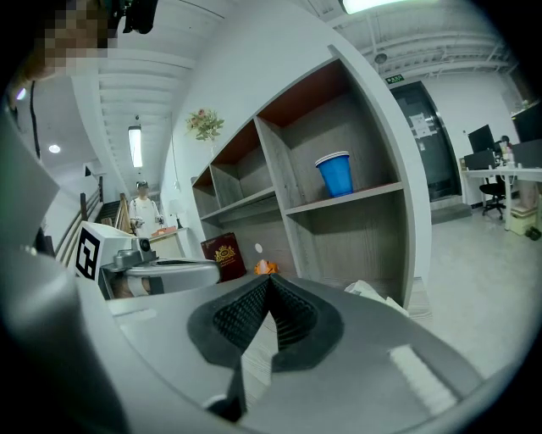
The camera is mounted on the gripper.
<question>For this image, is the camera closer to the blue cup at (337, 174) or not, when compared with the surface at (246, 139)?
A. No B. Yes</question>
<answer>B</answer>
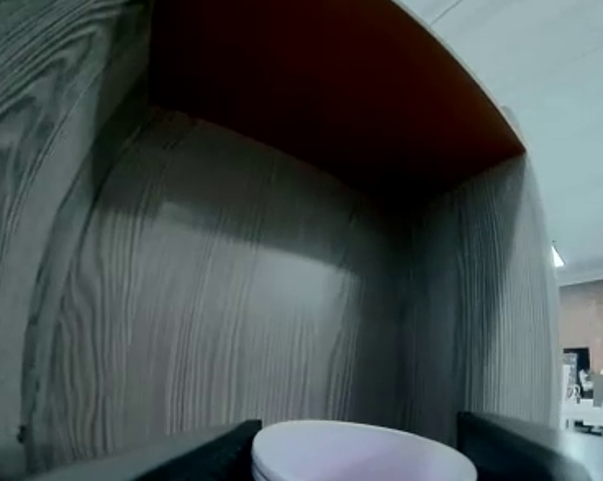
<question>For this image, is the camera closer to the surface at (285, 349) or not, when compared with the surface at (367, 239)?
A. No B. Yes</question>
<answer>B</answer>
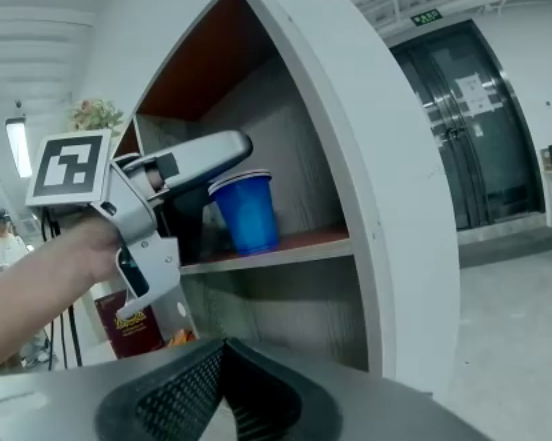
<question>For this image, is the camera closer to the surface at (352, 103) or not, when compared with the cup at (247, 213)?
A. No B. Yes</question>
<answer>A</answer>
